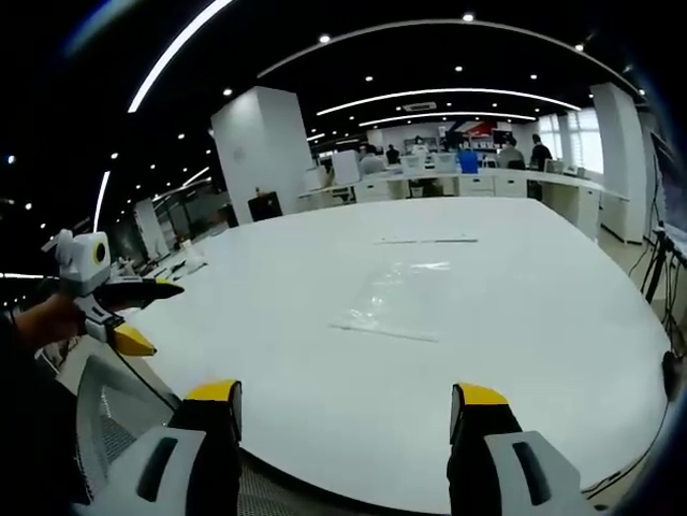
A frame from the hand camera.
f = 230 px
In this picture, how far from the camera is the spot at pixel 385,217, in cm? Number only.
Answer:
88.3
distance from camera to the spot at pixel 459,202, in cm? Number only.
Answer:
92.4
Tell me the distance from the viewpoint to the spot at pixel 263,458. In cm, please. Number only.
Answer:
17.4
What's the additional depth of the spot at pixel 206,214 compared with the spot at pixel 223,131, in cm? Number only.
Answer:
240.6
What depth would a depth sensor at the camera report for the spot at pixel 228,372, in cm? Number only.
Answer:
30.1
Can you estimate how far the spot at pixel 369,433 is from the spot at pixel 263,458, in cm? Number only.
Answer:
12.0
